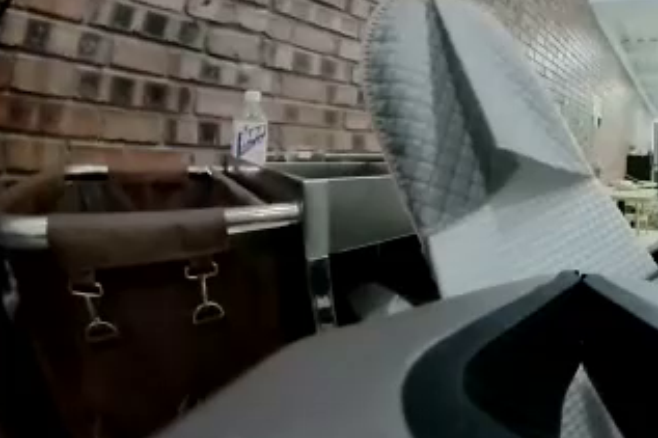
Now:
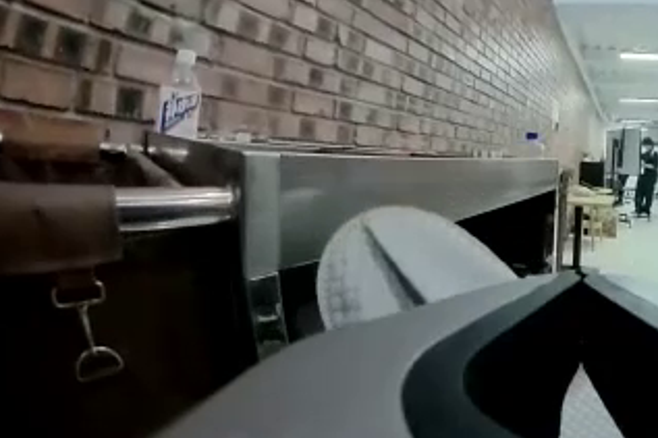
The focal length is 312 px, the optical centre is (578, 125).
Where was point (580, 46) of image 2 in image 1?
[621, 41]
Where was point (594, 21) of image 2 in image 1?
[632, 16]
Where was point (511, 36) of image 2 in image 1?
[546, 39]
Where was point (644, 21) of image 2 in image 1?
out of view
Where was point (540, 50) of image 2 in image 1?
[578, 50]
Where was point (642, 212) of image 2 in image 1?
out of view
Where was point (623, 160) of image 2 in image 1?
out of view
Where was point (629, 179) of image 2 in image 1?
out of view
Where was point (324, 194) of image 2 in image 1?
[360, 204]
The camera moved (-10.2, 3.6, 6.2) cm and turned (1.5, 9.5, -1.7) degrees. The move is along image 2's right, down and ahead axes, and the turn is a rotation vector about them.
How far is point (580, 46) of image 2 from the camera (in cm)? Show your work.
In image 1: (621, 41)
Lens distortion: small
With the camera's turn undone = (621, 41) rotated by (-1.5, -9.5, 1.7) degrees = (571, 51)
Parallax in x = 571 − 580 = -9 px, too small to triangulate
Depth ≈ 407.9 cm
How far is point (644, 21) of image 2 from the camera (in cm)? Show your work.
In image 1: out of view, so can't triangulate
Depth ≈ 317.7 cm
